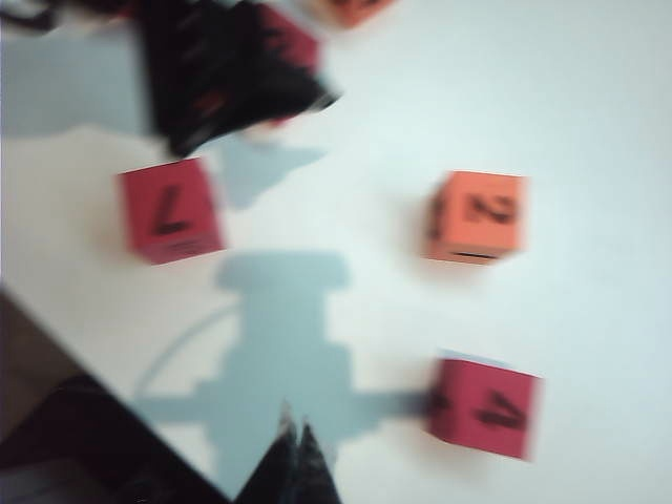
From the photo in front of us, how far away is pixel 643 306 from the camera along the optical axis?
0.360 m

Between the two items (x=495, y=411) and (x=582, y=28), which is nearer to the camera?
(x=495, y=411)

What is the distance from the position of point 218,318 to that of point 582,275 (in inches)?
10.62

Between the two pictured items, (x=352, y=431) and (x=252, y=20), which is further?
(x=352, y=431)

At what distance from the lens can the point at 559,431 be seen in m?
0.337

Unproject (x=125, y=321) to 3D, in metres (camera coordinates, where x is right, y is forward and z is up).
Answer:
(-0.148, 0.328, -0.049)

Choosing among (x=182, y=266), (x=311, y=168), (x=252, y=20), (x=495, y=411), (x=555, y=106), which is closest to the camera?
(x=252, y=20)

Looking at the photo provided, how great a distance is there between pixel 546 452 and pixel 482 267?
0.135 metres

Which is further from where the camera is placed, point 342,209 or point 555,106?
point 555,106

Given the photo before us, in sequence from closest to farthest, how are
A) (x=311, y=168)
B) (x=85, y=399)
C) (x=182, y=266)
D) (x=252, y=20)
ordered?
(x=252, y=20), (x=182, y=266), (x=311, y=168), (x=85, y=399)

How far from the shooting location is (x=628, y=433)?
340mm

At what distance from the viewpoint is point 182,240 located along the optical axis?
299 mm

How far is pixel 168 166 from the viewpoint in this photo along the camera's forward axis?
0.989 feet

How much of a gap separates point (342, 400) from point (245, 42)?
0.245m

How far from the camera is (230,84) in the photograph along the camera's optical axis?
0.161 metres

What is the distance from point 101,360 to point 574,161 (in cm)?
37.9

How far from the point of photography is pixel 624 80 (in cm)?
39.9

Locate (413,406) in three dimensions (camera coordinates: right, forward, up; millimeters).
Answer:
(49, 332, -108)

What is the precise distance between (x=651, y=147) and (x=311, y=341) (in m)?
0.314

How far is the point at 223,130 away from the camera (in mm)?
182

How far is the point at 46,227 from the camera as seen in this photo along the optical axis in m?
0.338

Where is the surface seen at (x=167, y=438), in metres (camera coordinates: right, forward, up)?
(-0.114, 0.314, -0.123)

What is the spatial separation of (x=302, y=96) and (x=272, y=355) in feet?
0.613
